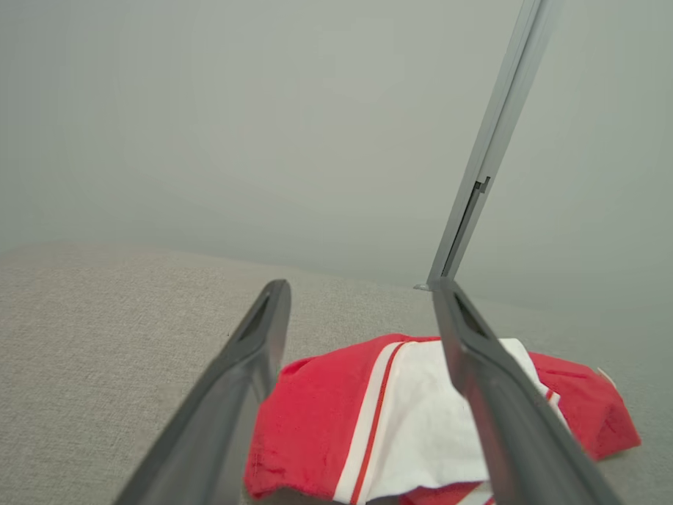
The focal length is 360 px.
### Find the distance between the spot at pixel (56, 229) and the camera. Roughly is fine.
72 centimeters

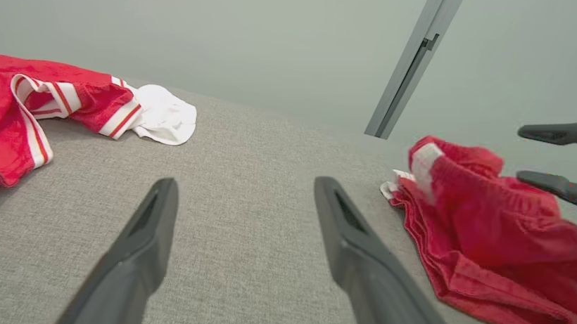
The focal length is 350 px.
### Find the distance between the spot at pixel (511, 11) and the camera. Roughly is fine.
70 centimeters

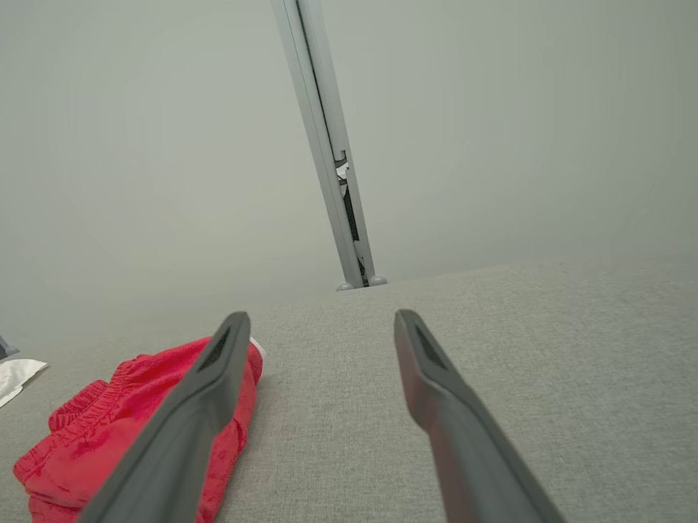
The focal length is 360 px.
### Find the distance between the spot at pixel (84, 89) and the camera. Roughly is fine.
60 centimeters

